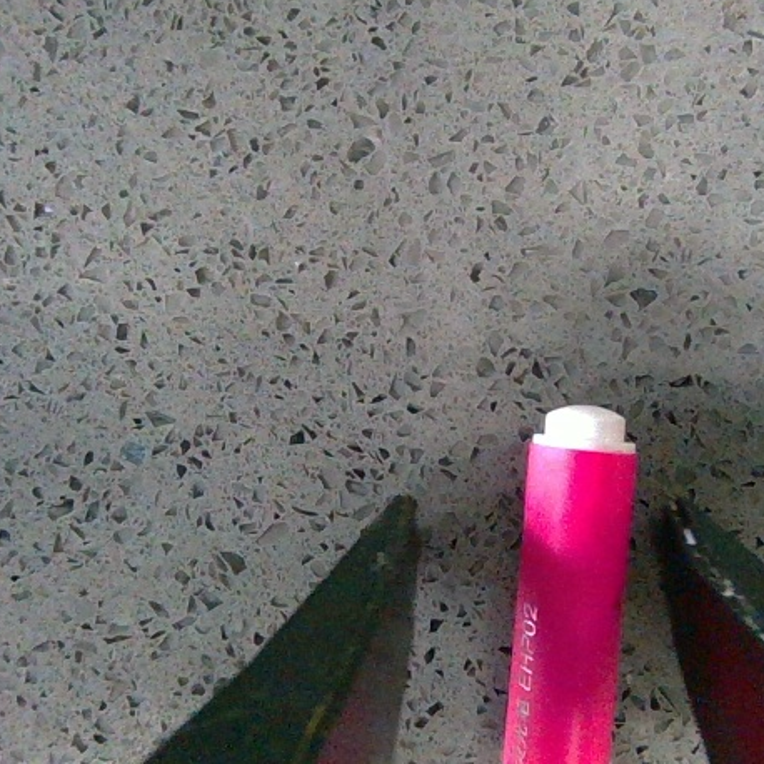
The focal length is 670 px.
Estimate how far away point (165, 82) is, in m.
0.108
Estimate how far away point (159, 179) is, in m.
0.108
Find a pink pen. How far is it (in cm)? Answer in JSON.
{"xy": [574, 598], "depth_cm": 8.8}
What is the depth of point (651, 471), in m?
0.101
